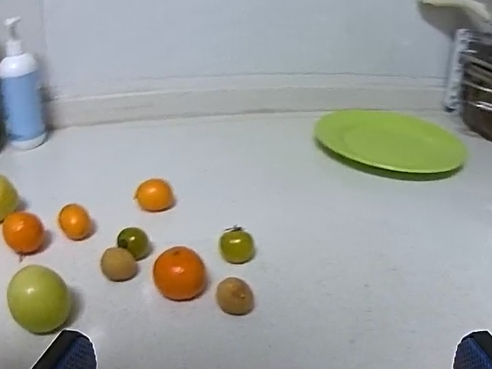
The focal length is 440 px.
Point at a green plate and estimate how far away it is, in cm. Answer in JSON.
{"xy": [385, 141], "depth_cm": 63.5}
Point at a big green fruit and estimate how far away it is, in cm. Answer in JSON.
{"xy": [36, 292], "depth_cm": 27.2}
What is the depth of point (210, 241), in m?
0.41
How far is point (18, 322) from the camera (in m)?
0.28
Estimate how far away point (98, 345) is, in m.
0.28
